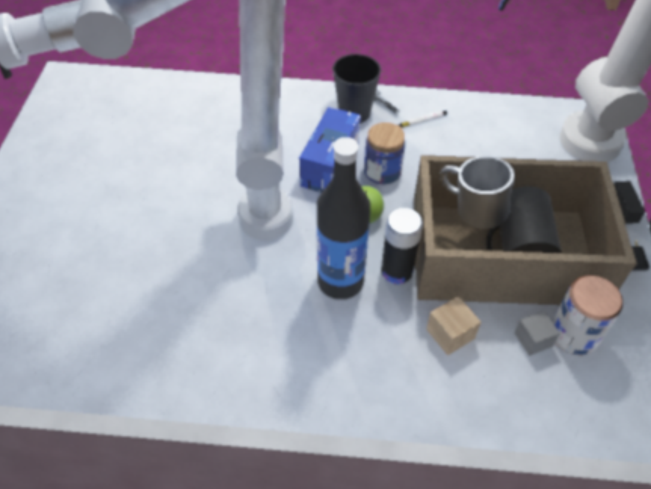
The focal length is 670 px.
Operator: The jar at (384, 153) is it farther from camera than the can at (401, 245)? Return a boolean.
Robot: true
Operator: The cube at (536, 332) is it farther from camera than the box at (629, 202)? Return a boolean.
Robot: false
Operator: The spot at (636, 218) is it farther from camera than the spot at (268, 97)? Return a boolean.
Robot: true
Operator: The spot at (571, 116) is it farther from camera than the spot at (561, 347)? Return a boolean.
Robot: true
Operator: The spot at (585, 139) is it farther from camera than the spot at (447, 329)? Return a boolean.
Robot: true
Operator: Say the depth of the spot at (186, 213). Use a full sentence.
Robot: Measured from the camera, the spot at (186, 213) is 115.7 centimetres away.
